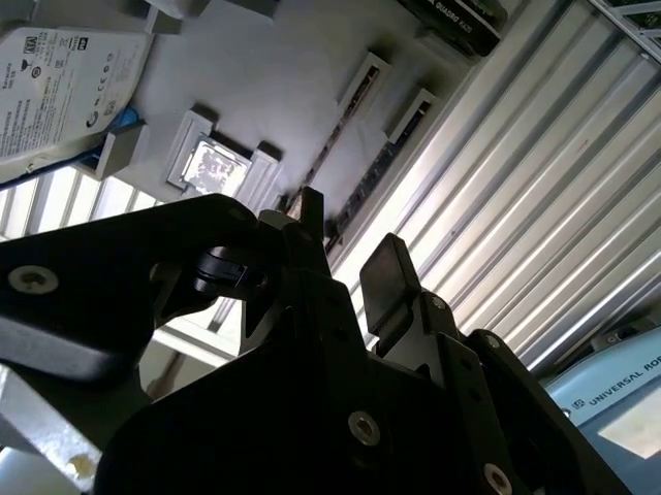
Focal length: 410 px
Does the processor chip at [212, 166] lie beyond 20 cm of the camera?
A) Yes
B) No
A)
Does the hard drive at [62, 93] lie beyond 15 cm of the camera?
A) Yes
B) No
A)
Does the spot at [415, 290] lie beyond 30 cm of the camera?
A) No
B) Yes
A)
Does the spot at [604, 392] lie beyond 20 cm of the camera?
A) No
B) Yes
B)
Does the ram at [350, 112] lie beyond 19 cm of the camera?
A) Yes
B) No
A)
Does the spot at [357, 350] lie beyond 20 cm of the camera?
A) Yes
B) No
B)
Determine whether the spot at [348, 361] or the spot at [508, 169] is closer to the camera.
A) the spot at [508, 169]
B) the spot at [348, 361]
B)
What is the true 3D distance from the processor chip at [212, 166] to the hard drive at [62, 93]?
A) 9.4 cm
B) 15.4 cm
C) 25.3 cm
A)
